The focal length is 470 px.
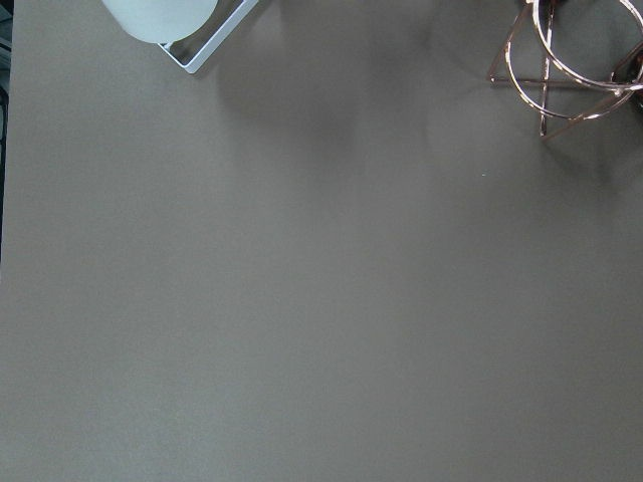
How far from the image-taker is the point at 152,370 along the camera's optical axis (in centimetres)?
39.1

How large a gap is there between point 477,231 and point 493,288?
0.045 m

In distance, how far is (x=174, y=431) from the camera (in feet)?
1.270

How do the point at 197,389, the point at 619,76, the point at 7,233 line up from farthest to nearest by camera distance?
the point at 7,233 > the point at 197,389 > the point at 619,76

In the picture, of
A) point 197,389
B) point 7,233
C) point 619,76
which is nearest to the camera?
point 619,76

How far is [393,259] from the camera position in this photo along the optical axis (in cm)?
36.3

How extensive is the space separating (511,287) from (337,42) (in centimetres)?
23.3

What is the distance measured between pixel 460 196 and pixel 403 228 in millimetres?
49

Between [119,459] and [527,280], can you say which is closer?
[527,280]

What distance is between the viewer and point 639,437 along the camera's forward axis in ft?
1.106

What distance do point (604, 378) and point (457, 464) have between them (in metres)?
0.126

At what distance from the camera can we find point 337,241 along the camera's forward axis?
1.210 ft

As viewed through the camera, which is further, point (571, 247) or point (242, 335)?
point (242, 335)

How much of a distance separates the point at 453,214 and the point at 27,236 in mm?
363

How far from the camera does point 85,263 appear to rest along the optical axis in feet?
1.312

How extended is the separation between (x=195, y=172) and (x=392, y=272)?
0.180m

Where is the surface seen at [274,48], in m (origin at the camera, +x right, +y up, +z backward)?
(-0.038, 0.157, -0.376)

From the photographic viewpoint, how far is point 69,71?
1.320 ft

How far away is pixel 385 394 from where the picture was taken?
36.3 centimetres

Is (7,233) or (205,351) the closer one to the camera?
(205,351)

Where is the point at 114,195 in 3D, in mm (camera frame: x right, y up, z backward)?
(-176, 41, -396)

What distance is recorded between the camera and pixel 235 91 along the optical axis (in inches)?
14.99

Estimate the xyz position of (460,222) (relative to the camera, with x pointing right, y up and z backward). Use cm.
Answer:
(10.6, 1.6, -35.5)
